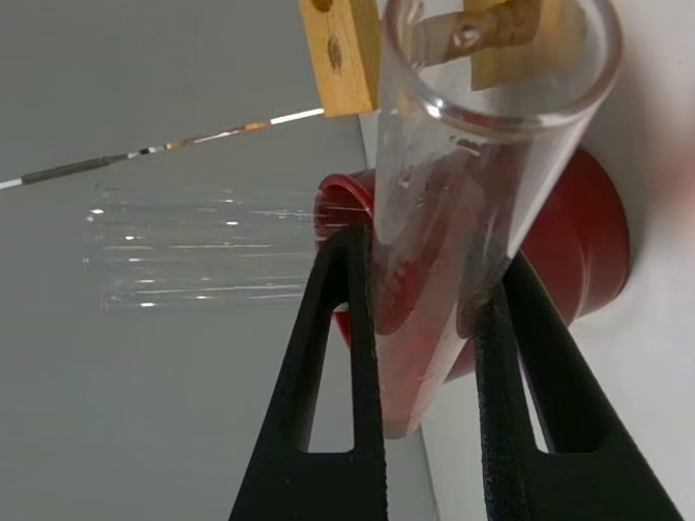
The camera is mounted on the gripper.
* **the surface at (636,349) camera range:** 241 mm
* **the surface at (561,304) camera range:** 221 mm
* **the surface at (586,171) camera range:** 226 mm
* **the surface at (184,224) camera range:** 398 mm
